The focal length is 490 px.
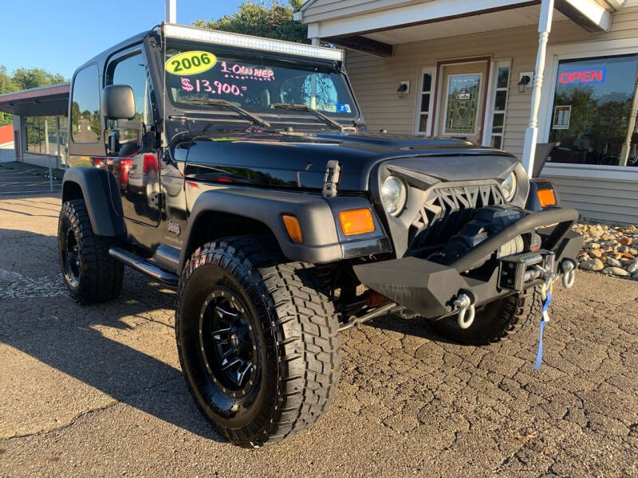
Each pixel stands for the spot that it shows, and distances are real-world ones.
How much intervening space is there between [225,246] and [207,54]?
1.67m

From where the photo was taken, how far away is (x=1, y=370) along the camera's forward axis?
9.58 ft

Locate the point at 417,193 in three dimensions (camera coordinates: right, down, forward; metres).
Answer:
(0.45, -0.20, 2.23)

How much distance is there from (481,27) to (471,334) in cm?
689

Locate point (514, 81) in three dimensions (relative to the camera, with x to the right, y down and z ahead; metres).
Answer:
(3.42, -2.75, 8.55)

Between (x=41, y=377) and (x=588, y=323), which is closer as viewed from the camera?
(x=41, y=377)

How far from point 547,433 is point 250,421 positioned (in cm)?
145

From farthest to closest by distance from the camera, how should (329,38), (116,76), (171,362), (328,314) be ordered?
1. (329,38)
2. (116,76)
3. (171,362)
4. (328,314)

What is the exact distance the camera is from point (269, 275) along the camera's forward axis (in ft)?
6.68

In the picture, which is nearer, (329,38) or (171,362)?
(171,362)

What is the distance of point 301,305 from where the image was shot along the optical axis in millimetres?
2016

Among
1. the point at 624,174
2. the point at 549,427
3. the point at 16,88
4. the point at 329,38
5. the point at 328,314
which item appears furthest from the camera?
the point at 16,88

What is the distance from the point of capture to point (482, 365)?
3.15 m

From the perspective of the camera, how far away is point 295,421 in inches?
80.5

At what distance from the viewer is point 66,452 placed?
219cm

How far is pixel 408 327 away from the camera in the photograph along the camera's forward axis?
3.81 m

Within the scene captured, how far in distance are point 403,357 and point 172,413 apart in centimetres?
151

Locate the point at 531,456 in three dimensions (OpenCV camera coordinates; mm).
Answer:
(964, 990, 2223)

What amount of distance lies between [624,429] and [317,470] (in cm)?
157

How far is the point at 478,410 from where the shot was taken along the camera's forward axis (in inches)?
102

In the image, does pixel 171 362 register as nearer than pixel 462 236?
No

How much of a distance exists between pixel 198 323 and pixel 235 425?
53 cm

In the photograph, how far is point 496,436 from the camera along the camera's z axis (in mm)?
2375
